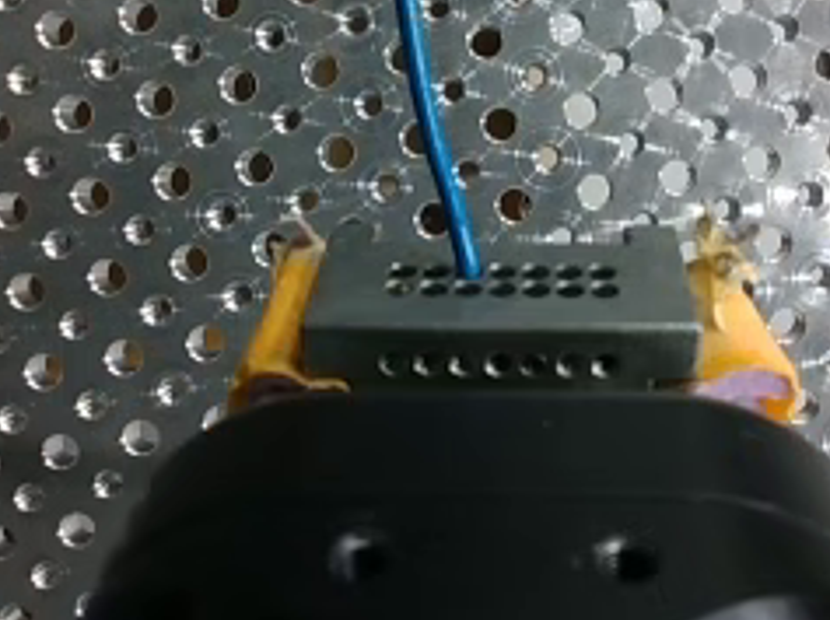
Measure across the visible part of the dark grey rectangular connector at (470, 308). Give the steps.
Actual size ≈ 4.0 cm
Endpoints: (309, 308), (691, 308)
Apparent size = 691 − 309 = 382 px
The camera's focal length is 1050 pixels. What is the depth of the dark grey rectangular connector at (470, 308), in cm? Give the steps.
Distance from the camera = focal length × actual size ÷ apparent size = 1050 × 4.0 ÷ 382 = 11.0 cm
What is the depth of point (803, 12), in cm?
25.2
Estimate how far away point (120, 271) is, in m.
0.258
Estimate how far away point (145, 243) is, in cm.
25.6
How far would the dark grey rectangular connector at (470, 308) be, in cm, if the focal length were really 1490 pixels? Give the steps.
Distance from the camera = focal length × actual size ÷ apparent size = 1490 × 4.0 ÷ 382 = 15.6 cm
